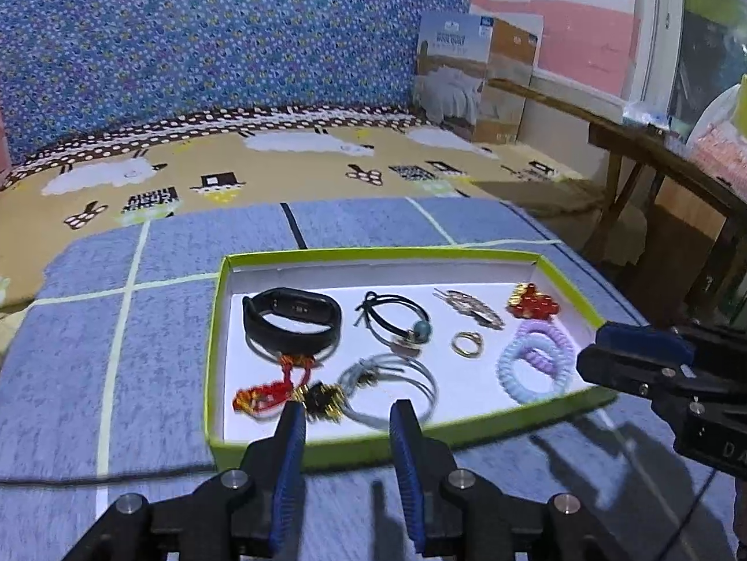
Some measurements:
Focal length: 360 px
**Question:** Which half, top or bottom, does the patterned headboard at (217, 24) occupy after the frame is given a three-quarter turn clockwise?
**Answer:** bottom

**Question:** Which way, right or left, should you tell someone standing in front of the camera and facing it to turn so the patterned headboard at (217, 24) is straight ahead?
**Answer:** right

